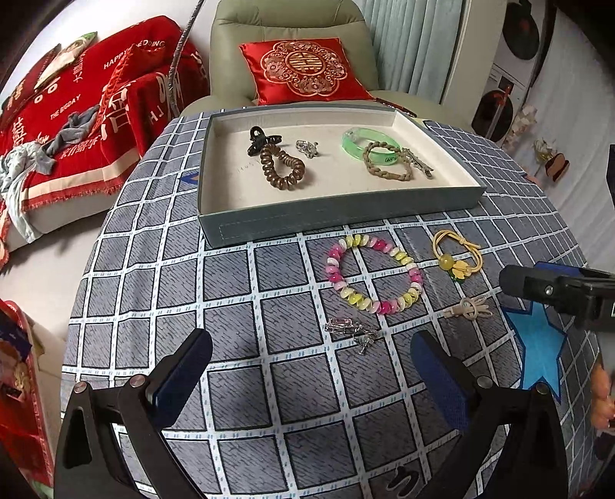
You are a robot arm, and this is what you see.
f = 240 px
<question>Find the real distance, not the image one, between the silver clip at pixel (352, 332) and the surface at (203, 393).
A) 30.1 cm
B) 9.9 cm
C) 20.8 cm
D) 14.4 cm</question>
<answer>B</answer>
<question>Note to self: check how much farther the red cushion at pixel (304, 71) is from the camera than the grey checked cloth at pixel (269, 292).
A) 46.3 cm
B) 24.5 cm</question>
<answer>A</answer>
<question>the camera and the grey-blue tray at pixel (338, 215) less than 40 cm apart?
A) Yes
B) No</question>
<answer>A</answer>
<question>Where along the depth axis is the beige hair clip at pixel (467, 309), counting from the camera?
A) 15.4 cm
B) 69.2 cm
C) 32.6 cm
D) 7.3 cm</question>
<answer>A</answer>
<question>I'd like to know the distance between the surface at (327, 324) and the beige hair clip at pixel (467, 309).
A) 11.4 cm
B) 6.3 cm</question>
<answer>A</answer>
